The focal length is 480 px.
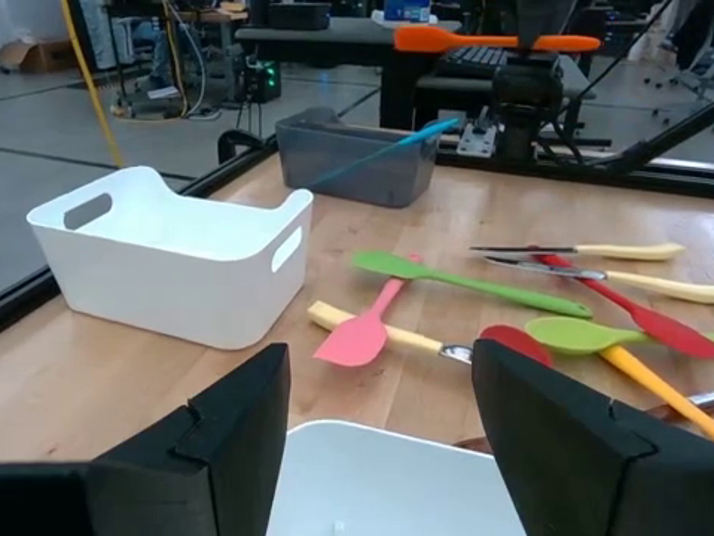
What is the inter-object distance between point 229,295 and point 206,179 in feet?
1.076

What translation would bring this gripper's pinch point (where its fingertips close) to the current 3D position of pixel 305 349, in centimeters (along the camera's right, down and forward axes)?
(-4.2, 3.8, 23.6)

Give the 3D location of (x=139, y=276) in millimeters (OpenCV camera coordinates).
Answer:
(-145, 5, 311)

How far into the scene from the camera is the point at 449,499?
0.189 metres

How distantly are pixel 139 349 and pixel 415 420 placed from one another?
19.9 centimetres

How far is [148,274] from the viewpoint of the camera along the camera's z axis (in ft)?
1.008

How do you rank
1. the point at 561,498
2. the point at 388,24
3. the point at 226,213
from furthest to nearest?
the point at 388,24, the point at 226,213, the point at 561,498

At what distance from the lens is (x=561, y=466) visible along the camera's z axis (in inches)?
2.85

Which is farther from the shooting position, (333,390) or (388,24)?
(388,24)

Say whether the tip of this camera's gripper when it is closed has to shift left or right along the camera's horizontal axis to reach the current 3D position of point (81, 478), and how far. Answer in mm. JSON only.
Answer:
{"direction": "left", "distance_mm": 25}

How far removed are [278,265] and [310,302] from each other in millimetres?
53

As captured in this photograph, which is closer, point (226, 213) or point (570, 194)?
point (226, 213)

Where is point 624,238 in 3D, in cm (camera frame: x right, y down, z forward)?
(28.4, -3.1, 52.7)

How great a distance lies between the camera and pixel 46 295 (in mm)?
376

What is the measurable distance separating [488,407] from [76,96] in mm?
5094

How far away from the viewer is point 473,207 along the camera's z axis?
1.917 feet

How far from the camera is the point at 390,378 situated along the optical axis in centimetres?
32.3

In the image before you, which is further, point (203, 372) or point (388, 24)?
point (388, 24)

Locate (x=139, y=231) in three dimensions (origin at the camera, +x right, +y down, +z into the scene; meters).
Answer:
(-0.204, -0.034, 0.439)

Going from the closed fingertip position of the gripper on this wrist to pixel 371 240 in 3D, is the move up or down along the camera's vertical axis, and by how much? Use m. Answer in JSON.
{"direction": "up", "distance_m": 0.048}

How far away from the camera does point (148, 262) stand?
0.301m

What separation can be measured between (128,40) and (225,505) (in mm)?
4683

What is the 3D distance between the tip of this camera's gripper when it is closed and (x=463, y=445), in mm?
191

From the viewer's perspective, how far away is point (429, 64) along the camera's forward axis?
99.8 cm

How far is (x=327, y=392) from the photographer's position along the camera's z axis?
309 mm

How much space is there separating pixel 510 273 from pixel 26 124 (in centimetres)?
413.1

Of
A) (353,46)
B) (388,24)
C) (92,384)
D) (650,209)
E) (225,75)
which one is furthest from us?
(225,75)
